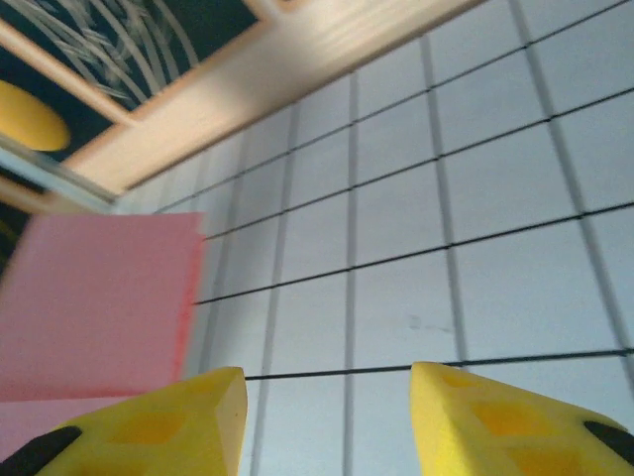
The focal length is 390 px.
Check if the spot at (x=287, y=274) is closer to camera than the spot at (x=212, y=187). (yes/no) Yes.
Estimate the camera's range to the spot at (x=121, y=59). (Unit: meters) 0.584 metres.
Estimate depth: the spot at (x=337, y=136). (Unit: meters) 0.495 metres.
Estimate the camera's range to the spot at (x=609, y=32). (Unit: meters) 0.338 metres.
